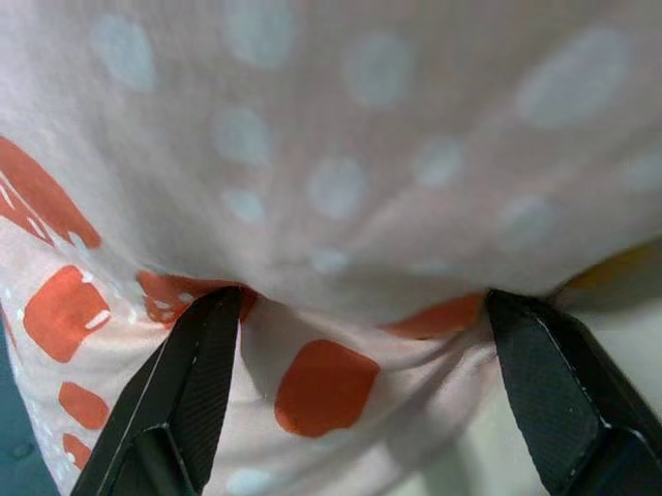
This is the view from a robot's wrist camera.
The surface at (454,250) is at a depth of 0.066 m.
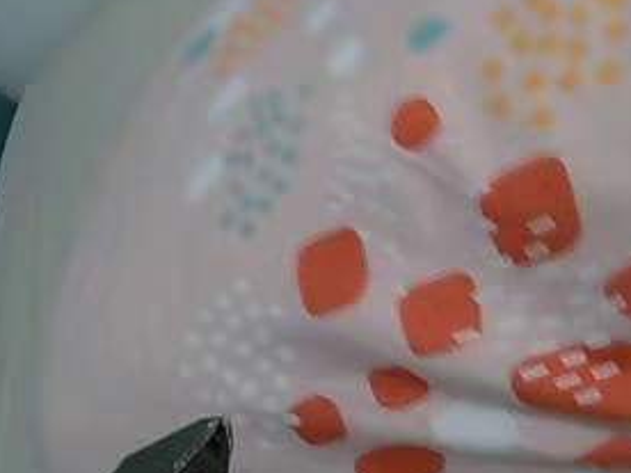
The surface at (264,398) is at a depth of 0.355 m.
